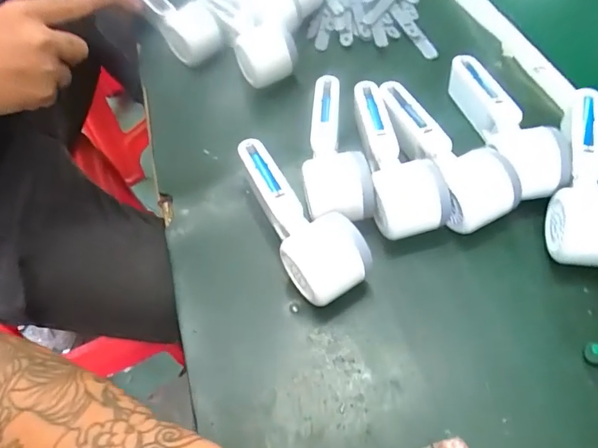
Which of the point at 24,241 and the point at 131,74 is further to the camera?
the point at 131,74

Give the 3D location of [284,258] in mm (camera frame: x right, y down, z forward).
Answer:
(-11, 27, 365)

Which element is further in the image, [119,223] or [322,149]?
[119,223]

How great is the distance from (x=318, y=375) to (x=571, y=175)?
0.857 feet

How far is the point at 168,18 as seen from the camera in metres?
0.558

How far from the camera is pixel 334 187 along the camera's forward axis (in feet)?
1.263

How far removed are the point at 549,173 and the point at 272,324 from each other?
26.2 centimetres

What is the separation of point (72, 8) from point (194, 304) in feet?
1.079

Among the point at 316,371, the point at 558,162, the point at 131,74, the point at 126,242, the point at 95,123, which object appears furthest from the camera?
the point at 95,123

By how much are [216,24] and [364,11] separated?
187 mm

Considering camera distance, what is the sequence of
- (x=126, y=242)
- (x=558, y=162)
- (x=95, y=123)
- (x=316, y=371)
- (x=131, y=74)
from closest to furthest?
(x=316, y=371) < (x=558, y=162) < (x=126, y=242) < (x=131, y=74) < (x=95, y=123)

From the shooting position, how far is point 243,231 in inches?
16.95

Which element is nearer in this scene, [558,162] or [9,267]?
[558,162]

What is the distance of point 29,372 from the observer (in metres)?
0.292

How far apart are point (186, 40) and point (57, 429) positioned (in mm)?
452

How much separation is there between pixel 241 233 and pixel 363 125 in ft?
0.496

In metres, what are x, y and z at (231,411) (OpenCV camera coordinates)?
(-0.049, 0.138, 0.343)

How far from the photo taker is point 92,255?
52.9 cm

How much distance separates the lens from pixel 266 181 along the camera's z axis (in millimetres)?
406

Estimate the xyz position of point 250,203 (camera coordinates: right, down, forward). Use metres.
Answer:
(-0.046, -0.020, 0.446)

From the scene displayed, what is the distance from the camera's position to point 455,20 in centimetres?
56.3

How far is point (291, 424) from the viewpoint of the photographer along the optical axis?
1.097ft

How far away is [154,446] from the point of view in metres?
0.249
